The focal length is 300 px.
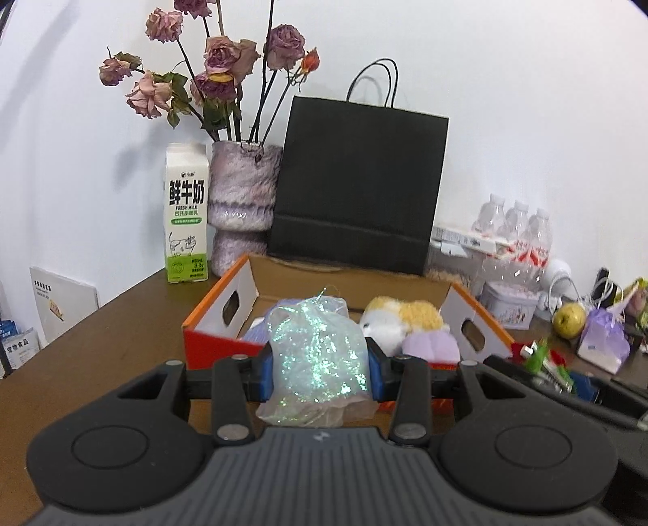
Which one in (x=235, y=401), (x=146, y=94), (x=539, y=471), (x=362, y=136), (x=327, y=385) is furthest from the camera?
(x=362, y=136)

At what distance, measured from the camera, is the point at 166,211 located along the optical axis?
43.7 cm

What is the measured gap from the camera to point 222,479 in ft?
0.141

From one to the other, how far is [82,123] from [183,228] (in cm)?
56.5

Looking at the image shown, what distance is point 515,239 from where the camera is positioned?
530mm

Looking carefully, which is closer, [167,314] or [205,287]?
[167,314]

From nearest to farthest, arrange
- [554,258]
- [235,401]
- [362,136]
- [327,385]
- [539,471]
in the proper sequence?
[539,471], [235,401], [327,385], [362,136], [554,258]

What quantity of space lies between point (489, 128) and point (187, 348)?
0.640 metres

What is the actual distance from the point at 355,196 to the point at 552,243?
49.6 cm

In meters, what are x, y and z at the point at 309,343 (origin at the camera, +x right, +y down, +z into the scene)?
(-0.006, 0.031, 0.124)

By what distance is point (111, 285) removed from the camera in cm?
70.4

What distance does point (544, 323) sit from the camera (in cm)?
50.7

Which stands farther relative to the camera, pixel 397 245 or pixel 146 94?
pixel 397 245

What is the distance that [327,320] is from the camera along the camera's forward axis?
0.437 feet

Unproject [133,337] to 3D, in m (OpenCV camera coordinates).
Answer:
(-0.235, 0.084, 0.315)

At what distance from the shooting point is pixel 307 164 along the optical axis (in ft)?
1.515

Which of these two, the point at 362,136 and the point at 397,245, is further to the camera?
the point at 397,245

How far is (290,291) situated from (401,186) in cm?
24.0

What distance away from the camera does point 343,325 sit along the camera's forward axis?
5.23 inches

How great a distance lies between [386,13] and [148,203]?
68.3 centimetres

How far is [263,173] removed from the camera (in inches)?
18.58

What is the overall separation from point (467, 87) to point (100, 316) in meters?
0.764

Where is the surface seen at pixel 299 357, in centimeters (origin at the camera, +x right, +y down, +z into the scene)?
(-1.0, 3.6, 12.0)
